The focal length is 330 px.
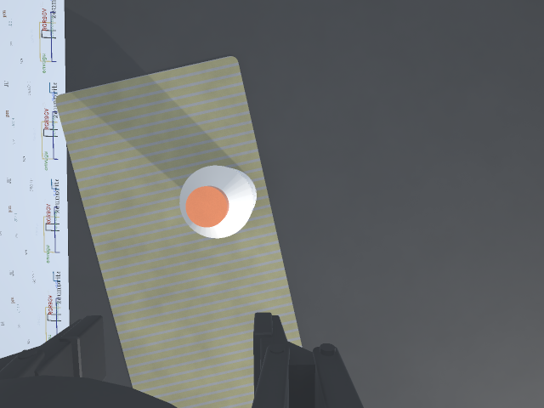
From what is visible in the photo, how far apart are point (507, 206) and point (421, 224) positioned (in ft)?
0.350

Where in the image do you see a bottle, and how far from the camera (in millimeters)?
(216, 202), 241 millimeters

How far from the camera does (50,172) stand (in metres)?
1.259

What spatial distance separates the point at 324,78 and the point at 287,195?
14.3 centimetres

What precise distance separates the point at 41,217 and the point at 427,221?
138.0cm

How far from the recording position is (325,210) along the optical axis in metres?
0.398

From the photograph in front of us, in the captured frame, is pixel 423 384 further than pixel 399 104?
Yes

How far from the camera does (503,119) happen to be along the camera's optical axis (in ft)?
1.288

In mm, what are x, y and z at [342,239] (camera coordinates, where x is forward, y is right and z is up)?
(401, 86, -43)

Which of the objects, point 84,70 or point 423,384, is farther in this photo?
point 423,384

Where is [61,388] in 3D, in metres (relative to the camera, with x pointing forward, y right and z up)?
(0.047, -0.030, -0.026)

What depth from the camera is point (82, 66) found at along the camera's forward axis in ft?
1.250

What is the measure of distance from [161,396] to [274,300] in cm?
18.4

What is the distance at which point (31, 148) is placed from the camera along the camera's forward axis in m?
1.251

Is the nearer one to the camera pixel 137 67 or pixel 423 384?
pixel 137 67

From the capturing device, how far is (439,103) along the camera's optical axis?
390mm

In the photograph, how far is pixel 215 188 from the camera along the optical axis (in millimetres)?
242

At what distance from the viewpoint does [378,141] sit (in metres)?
0.393
